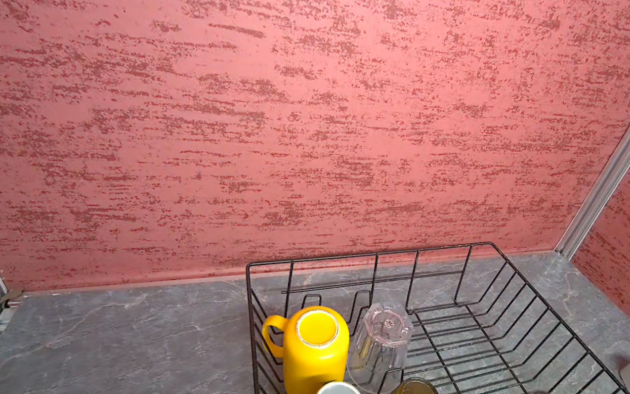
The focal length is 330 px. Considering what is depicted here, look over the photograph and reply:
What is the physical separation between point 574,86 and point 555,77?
0.058 meters

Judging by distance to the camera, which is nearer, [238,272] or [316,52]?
[316,52]

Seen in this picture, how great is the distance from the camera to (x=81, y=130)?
0.481 meters

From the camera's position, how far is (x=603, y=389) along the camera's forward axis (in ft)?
1.581

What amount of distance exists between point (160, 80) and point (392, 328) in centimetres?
42.1

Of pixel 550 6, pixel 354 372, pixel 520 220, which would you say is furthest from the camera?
pixel 520 220

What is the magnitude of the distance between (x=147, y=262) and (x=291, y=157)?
29.9 centimetres

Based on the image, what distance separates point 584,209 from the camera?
0.767 m

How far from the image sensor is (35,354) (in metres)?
0.480

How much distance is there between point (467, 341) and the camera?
54.3 centimetres

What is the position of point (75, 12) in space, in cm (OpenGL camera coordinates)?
(-25.7, 18.7, -41.9)

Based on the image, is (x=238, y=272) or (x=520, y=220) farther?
(x=520, y=220)

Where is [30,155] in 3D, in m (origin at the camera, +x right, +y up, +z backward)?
(-0.360, 0.046, -0.488)

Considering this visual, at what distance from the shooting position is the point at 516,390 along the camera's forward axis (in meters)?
0.474

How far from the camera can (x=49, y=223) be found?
21.24 inches

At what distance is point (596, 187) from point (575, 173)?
0.099m

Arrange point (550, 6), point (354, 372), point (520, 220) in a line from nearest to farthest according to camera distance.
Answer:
point (354, 372) → point (550, 6) → point (520, 220)

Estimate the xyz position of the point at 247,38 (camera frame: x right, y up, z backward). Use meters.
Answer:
(-0.081, 0.187, -0.454)

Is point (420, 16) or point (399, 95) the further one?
point (399, 95)

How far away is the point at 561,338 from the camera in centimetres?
56.4

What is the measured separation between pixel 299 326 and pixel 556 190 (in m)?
0.690

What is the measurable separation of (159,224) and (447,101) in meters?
0.507

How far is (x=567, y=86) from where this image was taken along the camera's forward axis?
0.579 m
